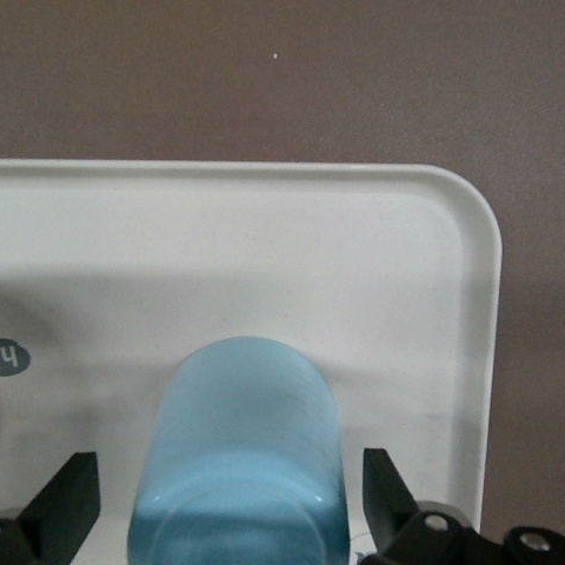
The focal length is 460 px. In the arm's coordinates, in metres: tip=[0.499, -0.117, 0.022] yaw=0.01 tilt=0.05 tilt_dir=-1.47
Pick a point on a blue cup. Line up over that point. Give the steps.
Blue cup: at (240, 453)
Spot straight below the gripper: (236, 427)
Error right in the picture: about 0.005 m
Error up in the picture: about 0.028 m (measured in the arm's xy plane; from this camera angle, the point appears below the landing spot)
Picture right, in the arm's axes = (cos(yaw), sin(yaw)) = (cos(0.01), sin(0.01)) = (1.000, 0.010)
Picture up, in the arm's axes = (-sin(yaw), cos(yaw)) = (-0.010, 1.000)
Move = error right * picture right + error up * picture up = 0.005 * (1.000, 0.010) + 0.028 * (-0.010, 1.000) = (0.005, 0.028) m
New position = tip + move = (0.499, -0.117) + (0.005, 0.028) = (0.504, -0.089) m
Distance to move = sqrt(0.005^2 + 0.028^2) = 0.028 m
Lined up already (within 0.02 m)? 0.028 >= 0.02, so no
